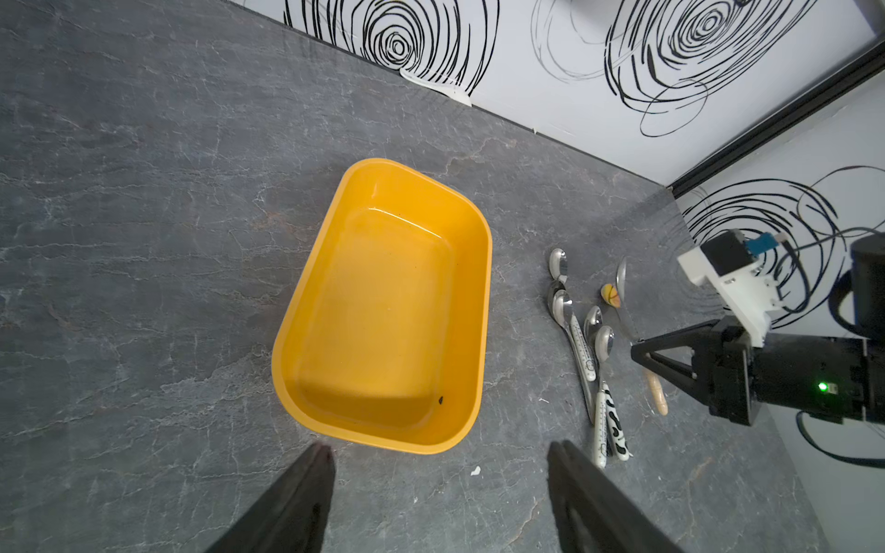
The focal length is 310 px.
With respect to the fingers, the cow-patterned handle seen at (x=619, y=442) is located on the right.
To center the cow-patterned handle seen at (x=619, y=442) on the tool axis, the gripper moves 8.6 inches to the right and 9.7 inches down.
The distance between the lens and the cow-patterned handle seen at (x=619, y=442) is 14.7 inches.
